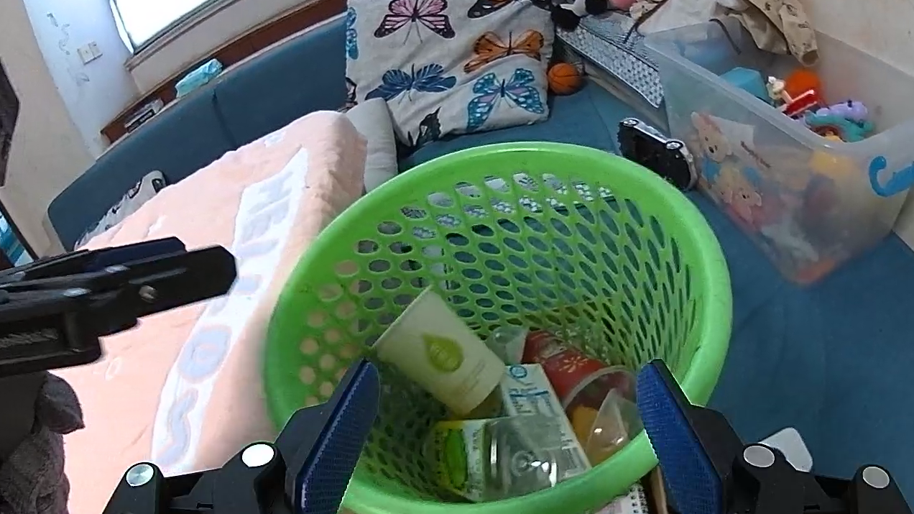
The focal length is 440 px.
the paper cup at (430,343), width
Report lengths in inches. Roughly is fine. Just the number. 2
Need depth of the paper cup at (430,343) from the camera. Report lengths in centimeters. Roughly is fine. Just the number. 30
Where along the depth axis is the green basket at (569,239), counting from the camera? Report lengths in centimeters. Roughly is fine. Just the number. 36
